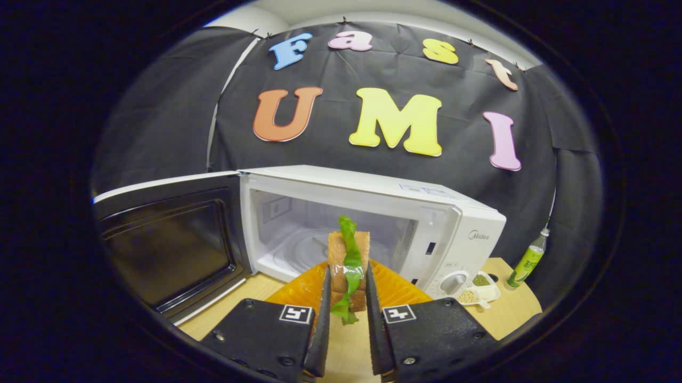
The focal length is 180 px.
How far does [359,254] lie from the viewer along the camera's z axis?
0.425 feet

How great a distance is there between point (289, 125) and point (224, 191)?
0.499 m

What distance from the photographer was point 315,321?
0.064 m

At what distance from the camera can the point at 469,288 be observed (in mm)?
271

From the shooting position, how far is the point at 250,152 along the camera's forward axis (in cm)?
61.6

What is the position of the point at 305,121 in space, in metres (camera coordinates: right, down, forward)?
(-0.150, -0.337, 0.606)

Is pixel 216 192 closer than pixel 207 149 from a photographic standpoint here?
Yes

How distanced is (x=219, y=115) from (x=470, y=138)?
108.0 centimetres

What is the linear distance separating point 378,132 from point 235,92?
688 millimetres

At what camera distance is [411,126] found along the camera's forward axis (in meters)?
0.564

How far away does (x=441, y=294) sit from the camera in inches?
6.88

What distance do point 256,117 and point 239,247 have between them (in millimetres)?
614

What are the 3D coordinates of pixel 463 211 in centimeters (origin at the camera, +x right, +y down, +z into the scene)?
(14.1, 2.1, 16.2)

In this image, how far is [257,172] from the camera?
24.9cm

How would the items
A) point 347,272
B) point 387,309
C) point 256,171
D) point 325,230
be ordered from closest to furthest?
point 387,309
point 347,272
point 256,171
point 325,230

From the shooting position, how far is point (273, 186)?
24.5cm

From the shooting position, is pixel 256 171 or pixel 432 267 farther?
pixel 256 171
